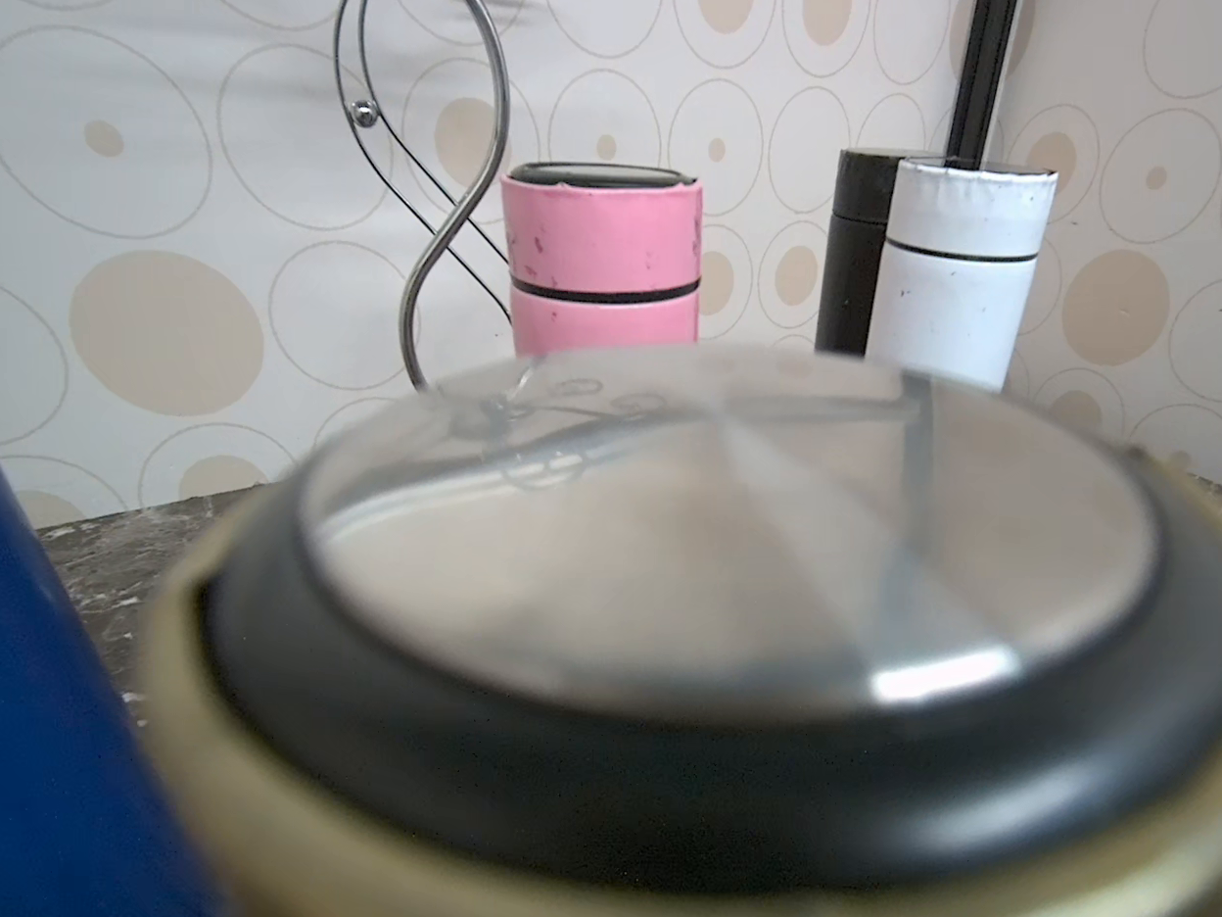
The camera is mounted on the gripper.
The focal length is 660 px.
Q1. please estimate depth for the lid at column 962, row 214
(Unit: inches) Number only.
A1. 10.0

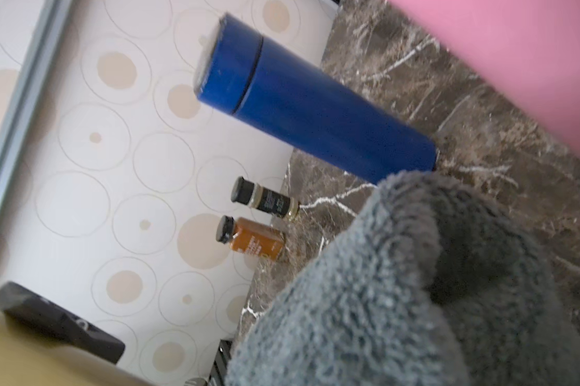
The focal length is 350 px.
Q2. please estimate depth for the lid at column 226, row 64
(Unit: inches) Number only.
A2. 9.6

